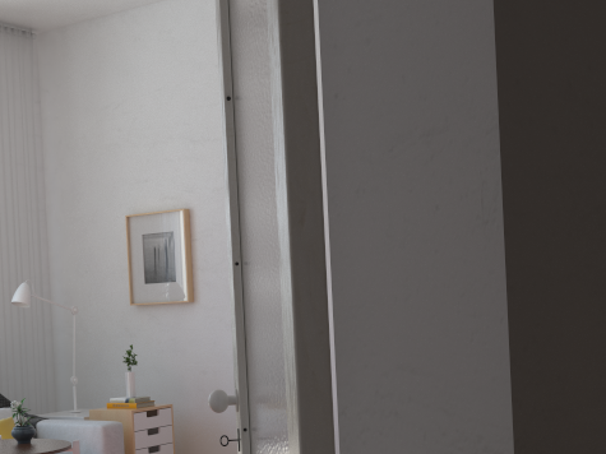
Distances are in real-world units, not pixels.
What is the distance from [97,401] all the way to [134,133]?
5.29 feet

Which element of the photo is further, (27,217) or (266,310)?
(27,217)

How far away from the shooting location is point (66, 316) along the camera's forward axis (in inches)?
269

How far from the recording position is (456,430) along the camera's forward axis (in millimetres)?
588

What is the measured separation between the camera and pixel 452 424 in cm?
59

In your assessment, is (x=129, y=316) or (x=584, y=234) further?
(x=129, y=316)

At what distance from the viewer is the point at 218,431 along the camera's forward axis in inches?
244

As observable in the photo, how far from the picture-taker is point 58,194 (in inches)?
271

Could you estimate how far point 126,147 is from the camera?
260 inches

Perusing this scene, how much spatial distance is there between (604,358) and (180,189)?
5765mm

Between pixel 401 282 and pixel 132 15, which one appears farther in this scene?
pixel 132 15

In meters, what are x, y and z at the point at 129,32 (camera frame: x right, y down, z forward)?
(-1.01, -1.13, 6.62)

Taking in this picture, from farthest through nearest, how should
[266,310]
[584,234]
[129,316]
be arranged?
[129,316] → [266,310] → [584,234]

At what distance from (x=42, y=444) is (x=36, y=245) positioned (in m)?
2.76

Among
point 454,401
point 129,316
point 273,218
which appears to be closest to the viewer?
point 454,401

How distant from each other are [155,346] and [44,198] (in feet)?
4.07

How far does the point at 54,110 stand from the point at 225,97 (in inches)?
240

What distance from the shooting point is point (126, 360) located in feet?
19.8

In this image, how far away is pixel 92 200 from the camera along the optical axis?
6.74 meters

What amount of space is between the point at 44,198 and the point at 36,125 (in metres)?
0.45

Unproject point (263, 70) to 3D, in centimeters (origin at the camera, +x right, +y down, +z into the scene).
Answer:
(-3, -11, 79)

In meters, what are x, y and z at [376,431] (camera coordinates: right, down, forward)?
(0.04, 0.11, 0.61)

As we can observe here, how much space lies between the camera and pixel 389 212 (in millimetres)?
612
